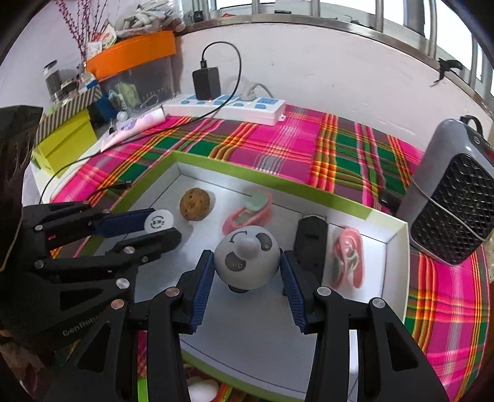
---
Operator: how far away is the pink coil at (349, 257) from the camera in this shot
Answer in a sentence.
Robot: The distance from the camera to the pink coil at (349, 257) is 0.122m.
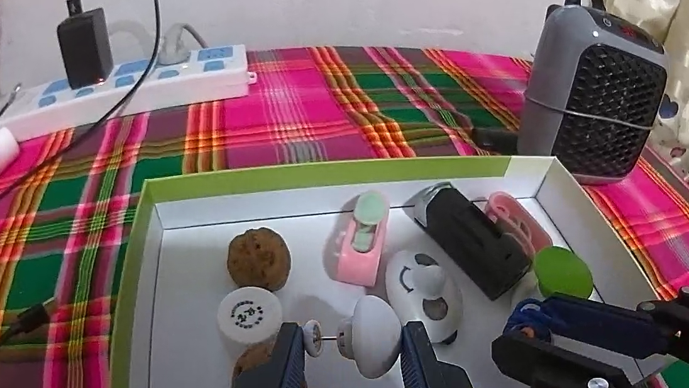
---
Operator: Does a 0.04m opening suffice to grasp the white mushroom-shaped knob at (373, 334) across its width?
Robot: yes
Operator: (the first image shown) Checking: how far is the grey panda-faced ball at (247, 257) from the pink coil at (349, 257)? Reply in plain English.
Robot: Straight-line distance, the grey panda-faced ball at (247, 257) to the pink coil at (349, 257): 0.077m.
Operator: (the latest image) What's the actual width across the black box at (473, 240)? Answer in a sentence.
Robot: The black box at (473, 240) is approximately 0.029m in width.
